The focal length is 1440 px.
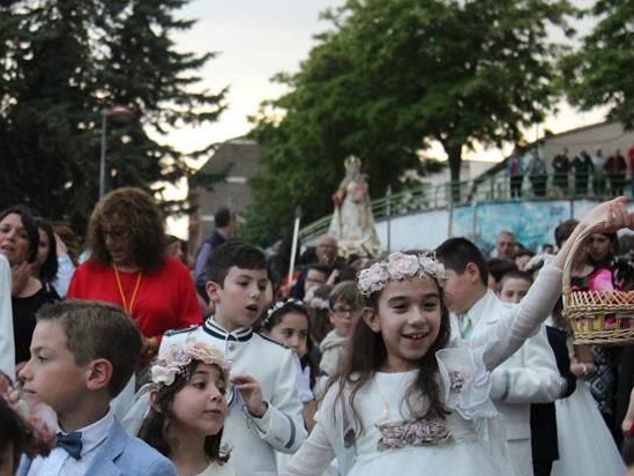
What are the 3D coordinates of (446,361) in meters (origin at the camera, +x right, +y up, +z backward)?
(0.57, -0.54, -6.38)

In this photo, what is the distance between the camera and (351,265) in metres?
13.5

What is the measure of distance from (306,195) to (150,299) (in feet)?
199

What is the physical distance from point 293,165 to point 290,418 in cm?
6291

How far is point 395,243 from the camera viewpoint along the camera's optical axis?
196 ft

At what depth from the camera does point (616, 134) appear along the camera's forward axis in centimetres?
8046

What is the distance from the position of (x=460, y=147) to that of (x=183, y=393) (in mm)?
58566

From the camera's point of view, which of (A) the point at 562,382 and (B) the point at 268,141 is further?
(B) the point at 268,141

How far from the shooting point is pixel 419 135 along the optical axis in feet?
212

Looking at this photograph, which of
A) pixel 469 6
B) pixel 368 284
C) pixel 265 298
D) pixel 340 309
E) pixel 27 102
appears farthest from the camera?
pixel 469 6

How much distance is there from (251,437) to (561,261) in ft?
5.67

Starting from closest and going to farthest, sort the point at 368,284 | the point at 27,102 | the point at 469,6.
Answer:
1. the point at 368,284
2. the point at 27,102
3. the point at 469,6

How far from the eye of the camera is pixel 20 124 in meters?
48.1

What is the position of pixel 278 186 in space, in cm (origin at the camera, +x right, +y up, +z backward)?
(-188, 254, -7103)

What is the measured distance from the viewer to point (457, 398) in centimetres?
630

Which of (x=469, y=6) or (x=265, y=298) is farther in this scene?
(x=469, y=6)

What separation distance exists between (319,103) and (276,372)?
5979 centimetres

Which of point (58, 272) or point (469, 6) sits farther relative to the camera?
point (469, 6)

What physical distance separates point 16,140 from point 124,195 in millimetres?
41516

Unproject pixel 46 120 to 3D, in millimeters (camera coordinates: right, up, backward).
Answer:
(-9032, 3919, -47769)

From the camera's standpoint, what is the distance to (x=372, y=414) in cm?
636

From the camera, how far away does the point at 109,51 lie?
5135 centimetres

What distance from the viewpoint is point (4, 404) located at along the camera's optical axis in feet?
12.3
